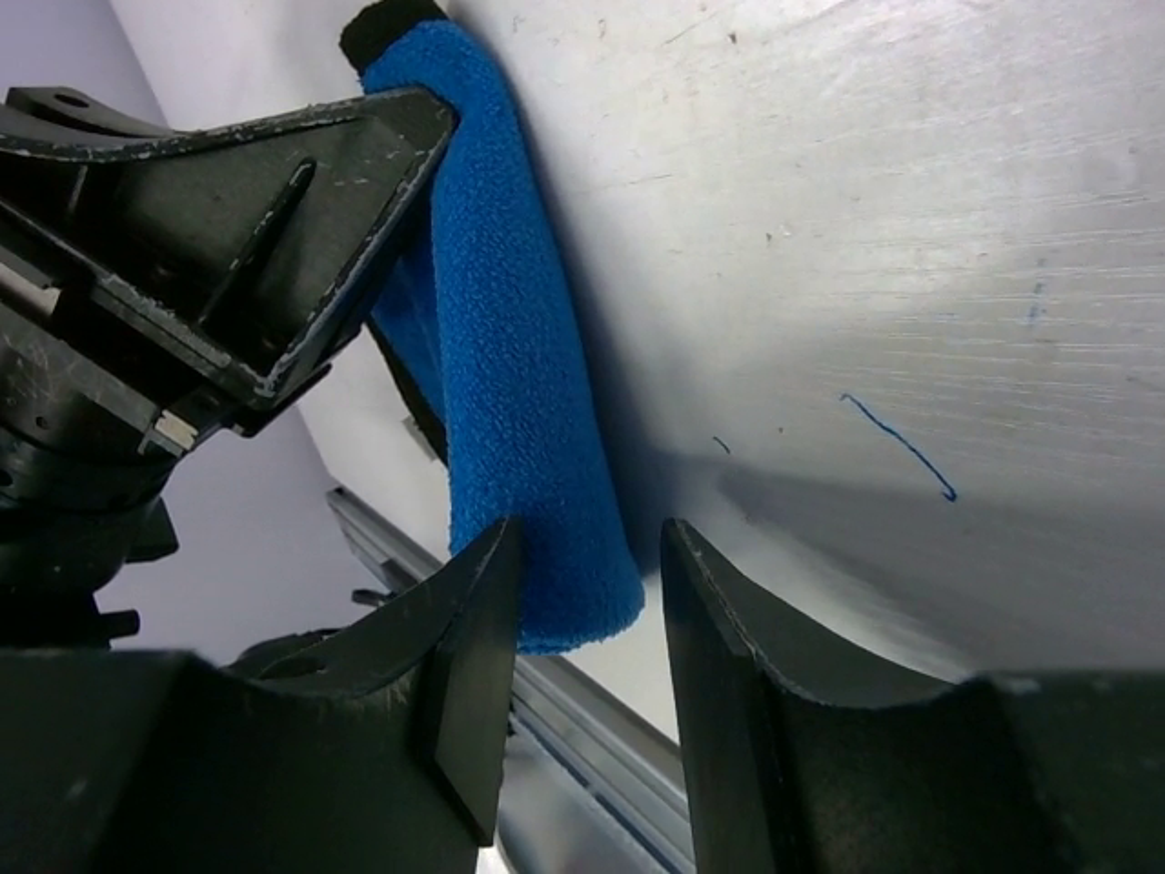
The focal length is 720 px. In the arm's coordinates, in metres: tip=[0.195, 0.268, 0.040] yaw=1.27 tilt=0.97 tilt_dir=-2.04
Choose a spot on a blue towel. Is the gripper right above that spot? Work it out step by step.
Blue towel: pixel (476, 314)
Spot straight below the gripper: (707, 472)
Gap right in the image ≈ -0.048 m
Gap up in the image ≈ 0.027 m
Image right, in the arm's axes = (cos(yaw), sin(yaw)) = (cos(1.27), sin(1.27)) = (0.296, 0.955)
Image up, in the arm's axes = (-sin(yaw), cos(yaw)) = (-0.955, 0.296)
Move = gap right × image right + gap up × image up = -0.048 × (0.296, 0.955) + 0.027 × (-0.955, 0.296) = (-0.040, -0.038) m
New position = tip + move = (0.195, 0.268) + (-0.040, -0.038) = (0.155, 0.230) m
Distance to move = √((-0.040)² + (-0.038)²) = 0.055 m
Lined up (within 0.02 m)? 0.055 ≥ 0.02, so no
